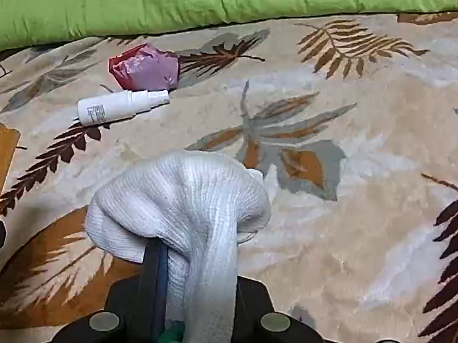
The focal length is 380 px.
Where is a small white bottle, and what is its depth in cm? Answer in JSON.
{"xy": [118, 105], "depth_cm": 39.4}
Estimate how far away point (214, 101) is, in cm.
37.8
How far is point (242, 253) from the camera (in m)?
0.232
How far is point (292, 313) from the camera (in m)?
0.187
